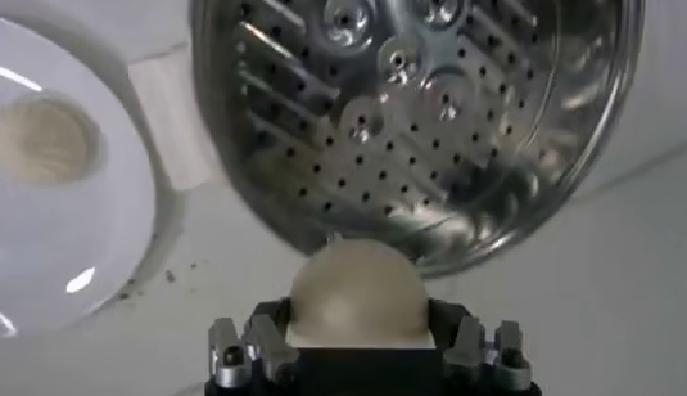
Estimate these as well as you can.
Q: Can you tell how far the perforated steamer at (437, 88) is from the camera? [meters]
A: 0.330 meters.
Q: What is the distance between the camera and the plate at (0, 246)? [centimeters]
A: 42.9 centimeters.
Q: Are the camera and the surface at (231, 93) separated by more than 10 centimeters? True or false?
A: True.
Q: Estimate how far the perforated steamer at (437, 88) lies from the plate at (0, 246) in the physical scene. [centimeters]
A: 46.2 centimeters.
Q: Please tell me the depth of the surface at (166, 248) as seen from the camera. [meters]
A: 0.472 meters.
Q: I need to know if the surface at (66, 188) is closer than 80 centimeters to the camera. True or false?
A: True.
